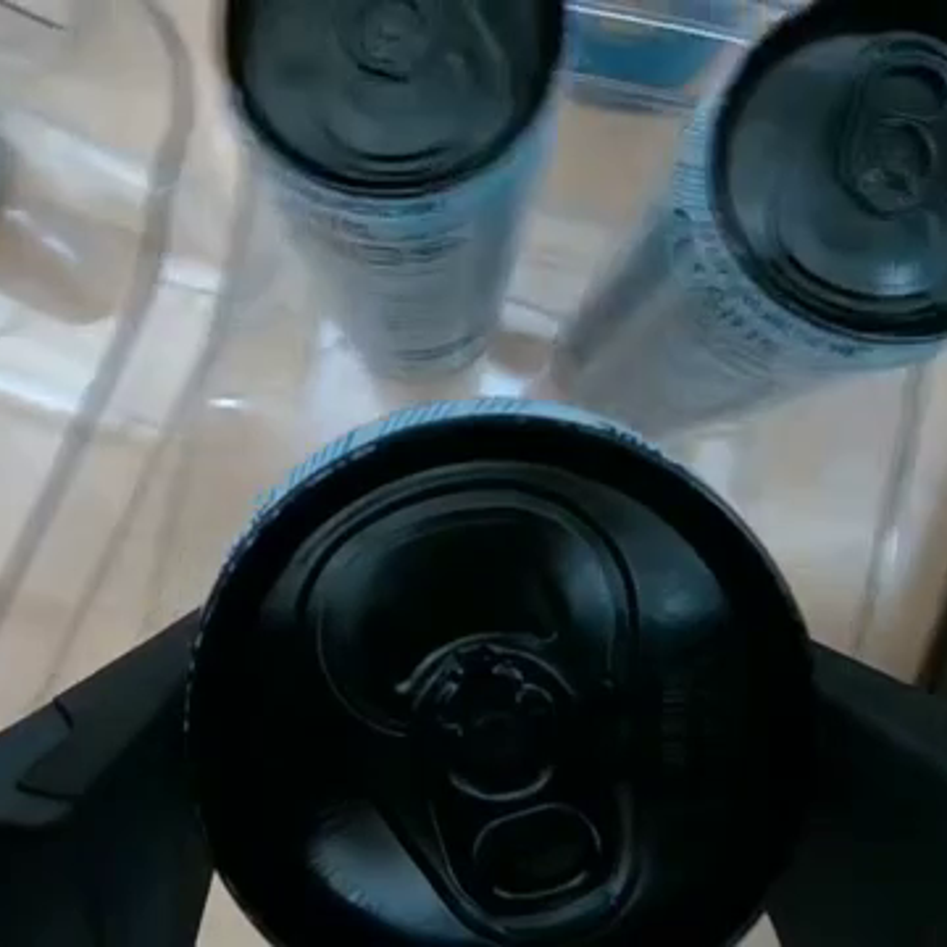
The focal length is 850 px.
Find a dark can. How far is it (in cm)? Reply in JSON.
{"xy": [498, 706], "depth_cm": 7.5}
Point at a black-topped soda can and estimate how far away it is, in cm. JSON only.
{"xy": [858, 219], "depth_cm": 12.6}
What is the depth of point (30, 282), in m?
0.302
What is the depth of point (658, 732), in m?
0.075
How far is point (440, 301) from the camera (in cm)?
18.7
